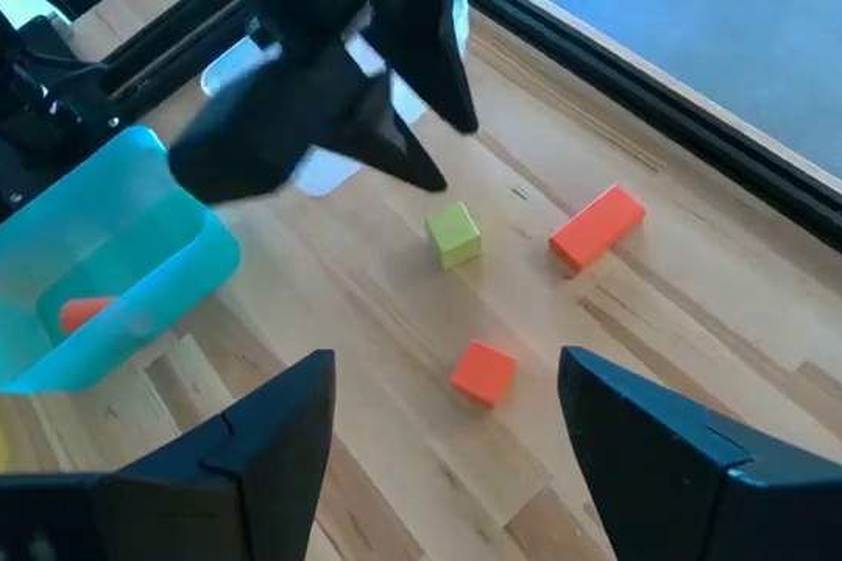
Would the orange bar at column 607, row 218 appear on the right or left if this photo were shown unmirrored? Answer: right
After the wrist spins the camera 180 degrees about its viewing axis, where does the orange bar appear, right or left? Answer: left
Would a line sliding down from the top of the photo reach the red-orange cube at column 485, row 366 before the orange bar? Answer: no
